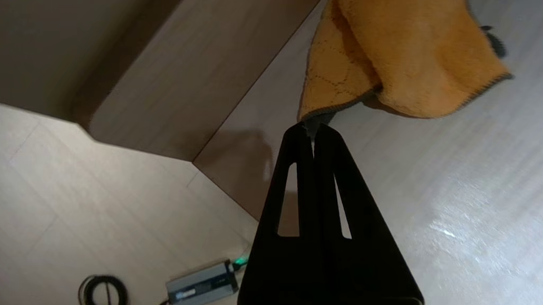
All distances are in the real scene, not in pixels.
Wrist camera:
Between the spot at column 539, row 186 and the spot at column 103, row 108, the distance is 342 millimeters.
Of the two, the spot at column 103, row 108 and the spot at column 470, row 287, the farther is the spot at column 470, row 287.
The spot at column 392, row 174 has a depth from the camera of 310 millimeters.
The camera's distance to the spot at column 262, row 157 comes out to 339 millimeters.
distance from the spot at column 470, row 287 to the spot at column 136, row 213 is roughly 322 millimeters
The straight-line distance between the spot at column 262, row 157 and the spot at column 378, row 74 is 133 millimeters.
Weighing the spot at column 539, row 186 against the spot at column 136, row 213 for camera distance, the nearer is the spot at column 539, row 186.
The spot at column 378, row 74 appears at a camera distance of 277 millimeters.
